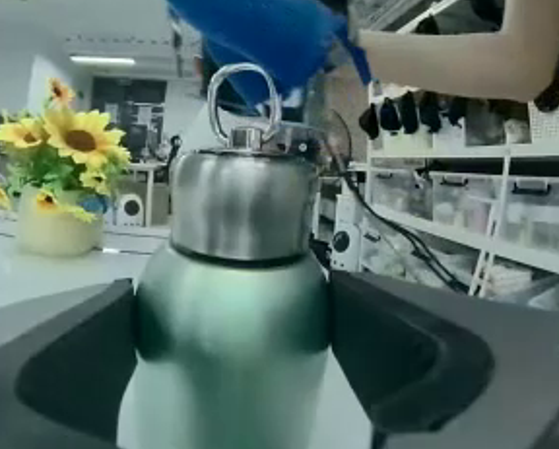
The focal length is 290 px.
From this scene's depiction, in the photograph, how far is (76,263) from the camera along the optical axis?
0.941 ft

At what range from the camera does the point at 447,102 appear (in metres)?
1.467

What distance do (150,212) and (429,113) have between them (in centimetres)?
301.2

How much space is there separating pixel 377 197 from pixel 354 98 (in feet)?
7.030

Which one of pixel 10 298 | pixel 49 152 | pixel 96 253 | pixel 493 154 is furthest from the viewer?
pixel 493 154

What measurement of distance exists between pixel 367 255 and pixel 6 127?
229.3 centimetres

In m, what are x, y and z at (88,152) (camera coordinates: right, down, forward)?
(-0.201, -0.066, 0.263)

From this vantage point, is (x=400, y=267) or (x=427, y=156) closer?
(x=427, y=156)

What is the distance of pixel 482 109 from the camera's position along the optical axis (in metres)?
1.247

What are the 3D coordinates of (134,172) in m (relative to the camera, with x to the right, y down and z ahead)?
(-1.734, -0.565, 3.233)

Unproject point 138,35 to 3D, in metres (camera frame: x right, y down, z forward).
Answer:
(-2.221, -2.914, 3.624)

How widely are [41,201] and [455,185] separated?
5.642ft

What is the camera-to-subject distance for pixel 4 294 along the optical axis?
193mm

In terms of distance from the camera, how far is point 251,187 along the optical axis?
0.078 metres

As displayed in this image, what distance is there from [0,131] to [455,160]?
1.820 meters

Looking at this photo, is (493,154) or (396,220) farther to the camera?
(396,220)

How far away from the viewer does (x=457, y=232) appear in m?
1.471

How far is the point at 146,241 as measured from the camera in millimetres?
400

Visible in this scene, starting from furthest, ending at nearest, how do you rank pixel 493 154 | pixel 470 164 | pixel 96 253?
pixel 470 164
pixel 493 154
pixel 96 253

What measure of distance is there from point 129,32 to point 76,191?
4.753m

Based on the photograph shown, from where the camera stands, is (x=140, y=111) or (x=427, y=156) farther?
(x=140, y=111)

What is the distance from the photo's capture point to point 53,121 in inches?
9.04

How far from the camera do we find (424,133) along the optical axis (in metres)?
1.688
